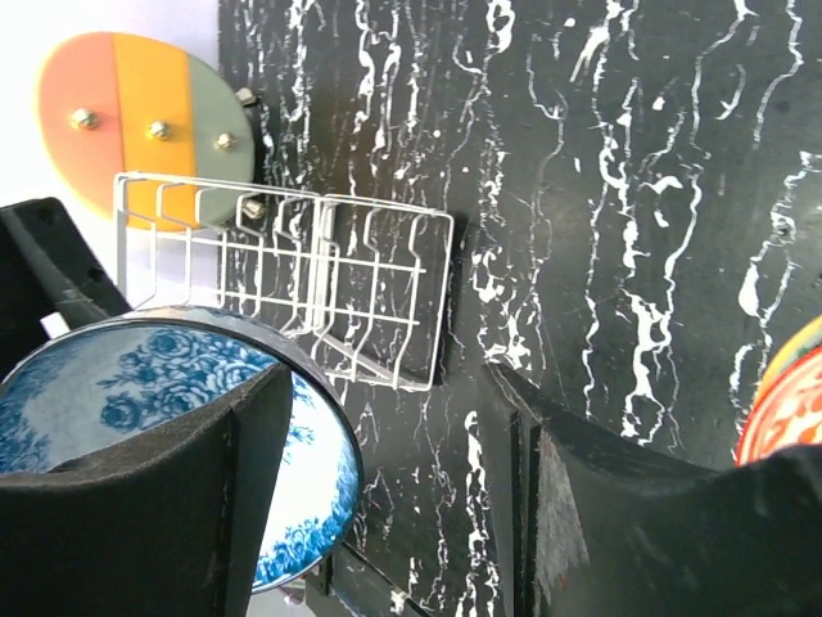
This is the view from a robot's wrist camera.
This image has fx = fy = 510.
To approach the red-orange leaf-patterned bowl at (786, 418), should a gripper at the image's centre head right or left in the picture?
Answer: right
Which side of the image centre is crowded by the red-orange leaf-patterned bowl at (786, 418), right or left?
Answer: right
